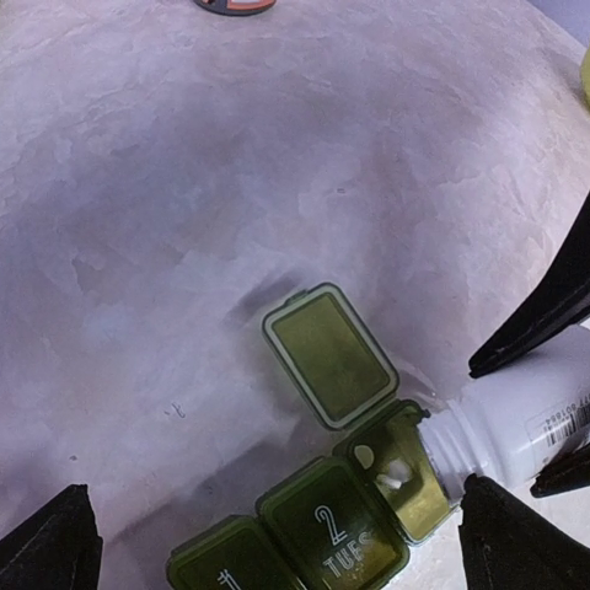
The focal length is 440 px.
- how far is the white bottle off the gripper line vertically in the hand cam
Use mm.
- 24 millimeters up relative to the gripper axis.
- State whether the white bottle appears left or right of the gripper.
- Right for the white bottle.
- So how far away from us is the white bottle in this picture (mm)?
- Around 88 millimeters.
